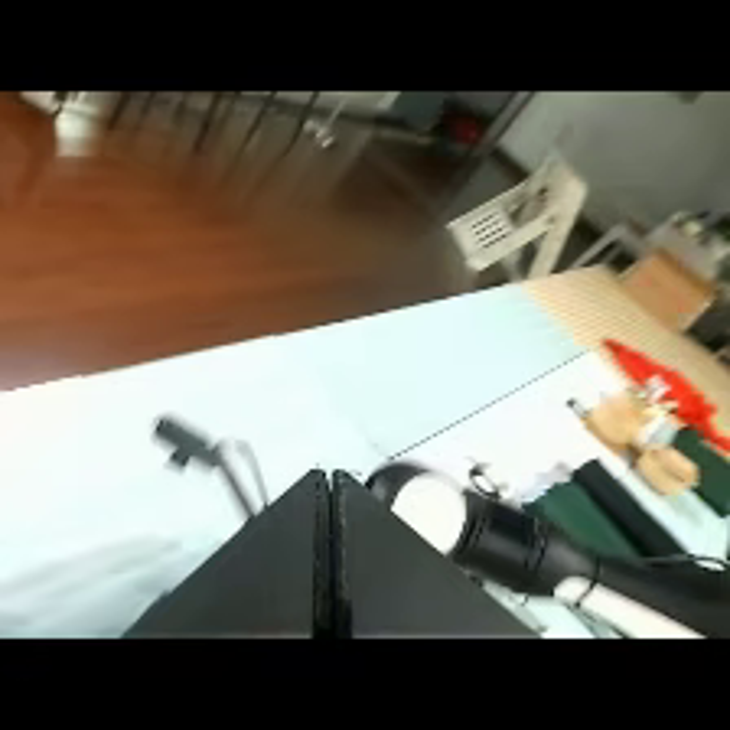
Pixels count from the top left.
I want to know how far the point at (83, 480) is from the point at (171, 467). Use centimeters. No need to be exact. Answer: Roughly 11 cm.
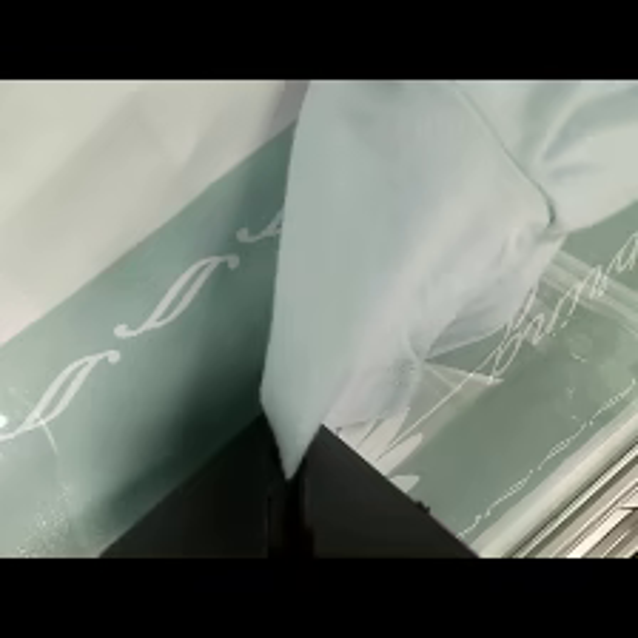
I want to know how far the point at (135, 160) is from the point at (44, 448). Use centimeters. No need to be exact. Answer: Roughly 7 cm.
